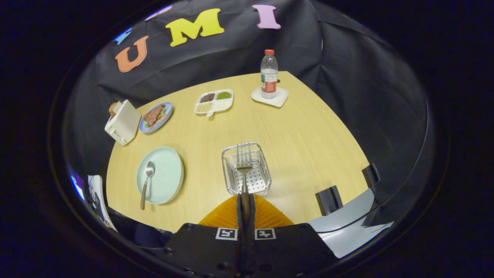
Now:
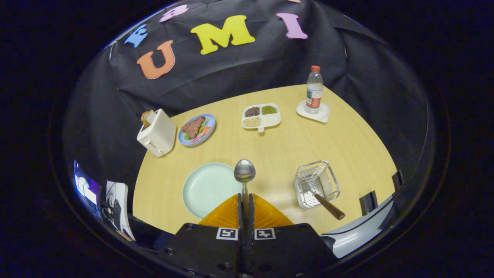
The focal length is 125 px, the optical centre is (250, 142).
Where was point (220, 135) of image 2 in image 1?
[174, 121]
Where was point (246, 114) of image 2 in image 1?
[201, 100]
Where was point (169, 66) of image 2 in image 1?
[140, 59]
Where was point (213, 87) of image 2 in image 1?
[178, 77]
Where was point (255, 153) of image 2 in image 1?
[201, 137]
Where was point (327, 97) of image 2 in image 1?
[290, 83]
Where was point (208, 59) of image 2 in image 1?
[177, 51]
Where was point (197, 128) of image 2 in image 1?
[156, 116]
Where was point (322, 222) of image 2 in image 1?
hidden
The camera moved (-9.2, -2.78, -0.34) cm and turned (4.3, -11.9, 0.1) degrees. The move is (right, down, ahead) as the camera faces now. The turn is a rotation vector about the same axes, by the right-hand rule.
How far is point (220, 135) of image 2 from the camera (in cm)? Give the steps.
Same point in image 1: (174, 121)
Lens distortion: too large to triangulate
Depth ≈ 50.1 cm
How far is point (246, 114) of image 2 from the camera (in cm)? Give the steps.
Same point in image 1: (201, 100)
Lens distortion: too large to triangulate
Depth ≈ 53.1 cm
